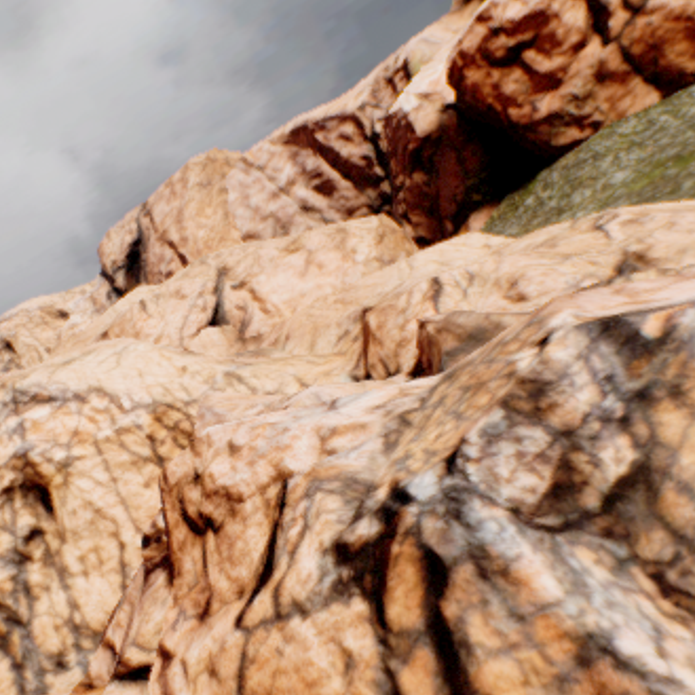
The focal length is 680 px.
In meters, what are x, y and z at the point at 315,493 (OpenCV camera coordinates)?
(-0.51, 2.11, 9.64)

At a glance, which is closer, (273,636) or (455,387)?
(273,636)

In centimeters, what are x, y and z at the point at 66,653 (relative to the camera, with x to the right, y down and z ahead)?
(-1004, 1100, 2203)

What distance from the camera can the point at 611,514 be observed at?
780 centimetres

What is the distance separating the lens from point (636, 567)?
7.58 meters

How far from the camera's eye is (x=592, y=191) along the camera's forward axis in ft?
132

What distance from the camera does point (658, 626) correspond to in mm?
6988

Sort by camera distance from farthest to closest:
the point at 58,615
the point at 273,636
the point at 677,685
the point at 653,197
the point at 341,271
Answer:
the point at 341,271, the point at 653,197, the point at 58,615, the point at 273,636, the point at 677,685

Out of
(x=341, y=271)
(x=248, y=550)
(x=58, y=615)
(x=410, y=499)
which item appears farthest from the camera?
(x=341, y=271)

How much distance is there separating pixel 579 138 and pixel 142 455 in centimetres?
3415

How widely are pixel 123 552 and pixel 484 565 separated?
63.8 ft

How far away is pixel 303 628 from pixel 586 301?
5801 millimetres

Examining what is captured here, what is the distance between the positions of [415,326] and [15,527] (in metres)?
16.4

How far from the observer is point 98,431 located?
80.5ft

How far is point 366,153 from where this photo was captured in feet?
230

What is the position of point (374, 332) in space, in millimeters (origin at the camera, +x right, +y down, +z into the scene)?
(770, -448, 25109)

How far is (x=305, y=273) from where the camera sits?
42810mm

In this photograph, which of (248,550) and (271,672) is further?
(248,550)

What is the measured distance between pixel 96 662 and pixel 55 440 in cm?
1031

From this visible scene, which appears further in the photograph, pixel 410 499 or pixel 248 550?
pixel 248 550

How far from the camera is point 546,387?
866cm

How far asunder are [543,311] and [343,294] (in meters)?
26.1

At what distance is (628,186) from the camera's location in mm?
37322
